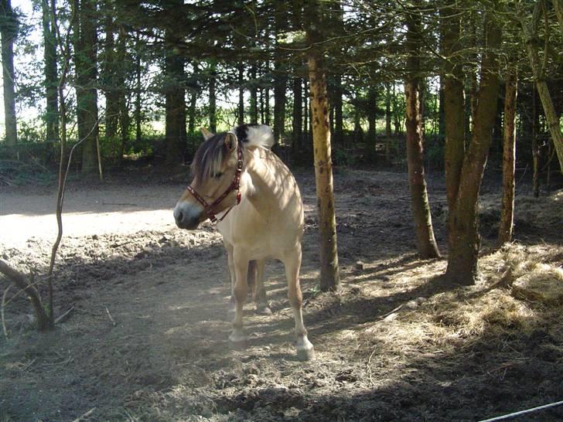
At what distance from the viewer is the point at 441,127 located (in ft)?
65.8

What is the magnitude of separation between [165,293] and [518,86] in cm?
806

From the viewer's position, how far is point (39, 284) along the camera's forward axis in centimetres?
643

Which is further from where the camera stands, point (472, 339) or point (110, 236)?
point (110, 236)

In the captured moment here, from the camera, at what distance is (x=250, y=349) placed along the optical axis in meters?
4.73

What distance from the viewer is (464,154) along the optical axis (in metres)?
6.18

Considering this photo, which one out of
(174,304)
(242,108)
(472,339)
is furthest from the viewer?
(242,108)

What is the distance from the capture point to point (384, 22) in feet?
14.9

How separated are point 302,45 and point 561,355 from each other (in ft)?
12.3

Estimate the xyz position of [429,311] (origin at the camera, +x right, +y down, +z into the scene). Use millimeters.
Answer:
(1564, 1066, 5398)

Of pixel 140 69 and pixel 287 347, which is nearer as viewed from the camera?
pixel 287 347

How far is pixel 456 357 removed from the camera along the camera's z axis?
4387 millimetres

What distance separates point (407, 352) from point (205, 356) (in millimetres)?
1783

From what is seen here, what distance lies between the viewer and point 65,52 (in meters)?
4.48

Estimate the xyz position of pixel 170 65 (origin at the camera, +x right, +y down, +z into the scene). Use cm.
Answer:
(-364, -479, 1678)

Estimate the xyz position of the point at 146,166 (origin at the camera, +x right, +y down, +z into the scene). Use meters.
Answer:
(-4.95, -1.63, 18.77)

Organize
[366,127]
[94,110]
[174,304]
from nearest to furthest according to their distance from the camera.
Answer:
1. [174,304]
2. [94,110]
3. [366,127]

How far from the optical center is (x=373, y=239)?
8.95 meters

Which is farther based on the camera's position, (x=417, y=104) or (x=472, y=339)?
(x=417, y=104)

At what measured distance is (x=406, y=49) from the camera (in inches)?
200

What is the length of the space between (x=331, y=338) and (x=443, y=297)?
5.11 feet

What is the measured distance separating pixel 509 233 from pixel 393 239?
1.92 m

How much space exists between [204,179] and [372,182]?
12.4 meters
